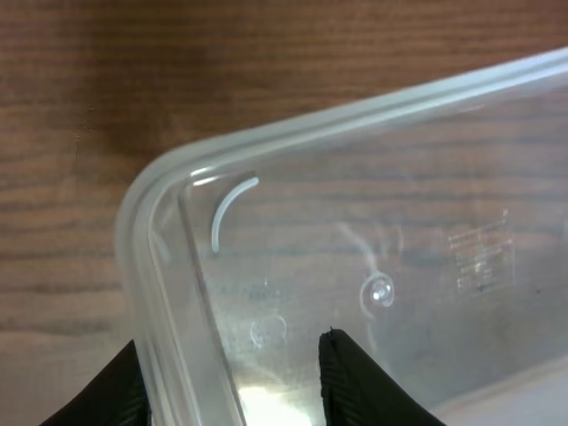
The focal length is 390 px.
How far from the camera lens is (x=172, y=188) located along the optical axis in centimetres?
17.2

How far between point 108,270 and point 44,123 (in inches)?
2.72

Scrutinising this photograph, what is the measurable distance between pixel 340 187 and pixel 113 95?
11.4 cm

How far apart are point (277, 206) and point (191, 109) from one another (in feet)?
0.20

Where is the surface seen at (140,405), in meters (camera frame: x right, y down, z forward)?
(-0.030, 0.040, 0.077)

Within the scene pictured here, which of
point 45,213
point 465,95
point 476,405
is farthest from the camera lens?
point 476,405

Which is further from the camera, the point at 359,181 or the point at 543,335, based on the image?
the point at 543,335

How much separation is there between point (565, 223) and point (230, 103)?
20.5cm

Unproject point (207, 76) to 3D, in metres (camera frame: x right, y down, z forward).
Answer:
(-0.034, -0.061, 0.171)

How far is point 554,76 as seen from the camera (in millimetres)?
221

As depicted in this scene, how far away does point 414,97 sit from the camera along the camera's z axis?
0.653 feet

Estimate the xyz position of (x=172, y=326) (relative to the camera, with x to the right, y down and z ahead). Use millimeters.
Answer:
(-54, 54, 180)

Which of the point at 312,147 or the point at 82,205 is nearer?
the point at 82,205

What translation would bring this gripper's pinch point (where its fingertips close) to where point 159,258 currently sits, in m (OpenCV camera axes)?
(-0.049, -0.013, 0.079)

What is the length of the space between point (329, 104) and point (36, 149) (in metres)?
0.13

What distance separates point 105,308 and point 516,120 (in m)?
0.23

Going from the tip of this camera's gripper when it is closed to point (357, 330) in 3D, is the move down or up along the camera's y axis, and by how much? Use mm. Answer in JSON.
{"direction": "down", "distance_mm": 28}

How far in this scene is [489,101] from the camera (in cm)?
21.2

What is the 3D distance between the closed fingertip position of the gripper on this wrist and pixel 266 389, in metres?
0.12

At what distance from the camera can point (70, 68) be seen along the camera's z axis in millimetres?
155

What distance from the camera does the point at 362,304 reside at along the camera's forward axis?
20.6cm

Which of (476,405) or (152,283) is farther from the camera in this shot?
(476,405)

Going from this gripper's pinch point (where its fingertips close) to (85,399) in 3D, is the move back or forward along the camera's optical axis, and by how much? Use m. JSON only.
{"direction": "back", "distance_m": 0.034}

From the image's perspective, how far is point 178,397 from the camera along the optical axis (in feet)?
0.60

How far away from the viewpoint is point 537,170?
0.740ft

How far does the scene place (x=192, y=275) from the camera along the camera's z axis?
179 millimetres

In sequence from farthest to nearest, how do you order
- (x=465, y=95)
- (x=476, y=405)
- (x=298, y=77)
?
(x=476, y=405) → (x=465, y=95) → (x=298, y=77)
